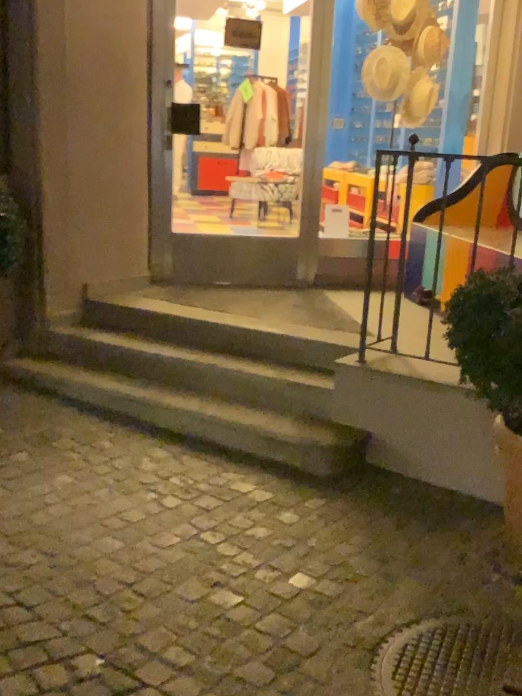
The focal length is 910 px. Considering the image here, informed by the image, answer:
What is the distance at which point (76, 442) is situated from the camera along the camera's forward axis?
373 cm

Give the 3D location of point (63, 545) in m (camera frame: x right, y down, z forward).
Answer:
(-0.63, 0.63, 2.90)

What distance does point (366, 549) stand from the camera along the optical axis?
119 inches

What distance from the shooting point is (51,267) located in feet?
15.6

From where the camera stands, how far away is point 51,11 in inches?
179

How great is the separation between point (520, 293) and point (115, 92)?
2842 millimetres

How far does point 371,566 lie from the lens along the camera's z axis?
2914 millimetres

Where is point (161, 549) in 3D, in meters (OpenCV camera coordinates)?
(-0.32, 0.65, 2.92)

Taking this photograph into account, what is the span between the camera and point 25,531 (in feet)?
9.73

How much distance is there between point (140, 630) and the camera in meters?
2.46

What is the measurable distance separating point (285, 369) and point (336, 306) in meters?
0.87

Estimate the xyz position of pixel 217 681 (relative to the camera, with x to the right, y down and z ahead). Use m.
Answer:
(-0.11, 0.84, 2.26)

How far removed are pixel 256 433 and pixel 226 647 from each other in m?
1.48

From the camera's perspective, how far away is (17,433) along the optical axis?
3.79 meters

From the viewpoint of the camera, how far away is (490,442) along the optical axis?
2877 mm

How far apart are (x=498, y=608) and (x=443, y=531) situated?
0.53 metres
